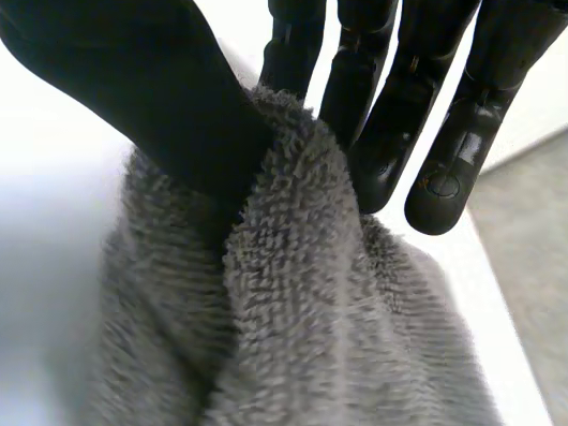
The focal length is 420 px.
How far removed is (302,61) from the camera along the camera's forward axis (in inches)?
6.06

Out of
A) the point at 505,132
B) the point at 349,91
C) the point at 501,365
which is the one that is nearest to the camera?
the point at 349,91

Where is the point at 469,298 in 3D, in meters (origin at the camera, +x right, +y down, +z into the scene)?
(0.271, 0.125, 0.598)

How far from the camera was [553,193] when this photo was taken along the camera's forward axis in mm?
709

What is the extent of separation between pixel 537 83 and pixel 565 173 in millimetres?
164

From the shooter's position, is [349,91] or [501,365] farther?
[501,365]

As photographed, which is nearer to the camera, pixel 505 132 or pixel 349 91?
pixel 349 91

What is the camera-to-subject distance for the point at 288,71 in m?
0.153

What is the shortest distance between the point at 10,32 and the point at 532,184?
0.841 metres

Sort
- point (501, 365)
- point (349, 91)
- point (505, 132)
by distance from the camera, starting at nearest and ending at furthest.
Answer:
point (349, 91) < point (501, 365) < point (505, 132)

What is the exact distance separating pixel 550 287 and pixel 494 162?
10.70 inches

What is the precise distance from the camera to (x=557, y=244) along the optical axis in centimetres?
66.3

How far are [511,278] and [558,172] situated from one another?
0.211 metres

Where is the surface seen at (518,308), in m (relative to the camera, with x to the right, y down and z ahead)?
(0.379, 0.154, 0.658)

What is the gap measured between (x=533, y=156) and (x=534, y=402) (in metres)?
0.447

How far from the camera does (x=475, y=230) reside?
0.764 metres

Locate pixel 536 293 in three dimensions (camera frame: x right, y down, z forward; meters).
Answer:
(0.404, 0.129, 0.650)

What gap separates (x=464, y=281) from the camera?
0.612m

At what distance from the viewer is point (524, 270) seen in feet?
2.233

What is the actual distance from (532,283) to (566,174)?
209 millimetres

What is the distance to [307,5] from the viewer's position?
0.146 metres

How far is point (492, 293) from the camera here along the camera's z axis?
659 mm
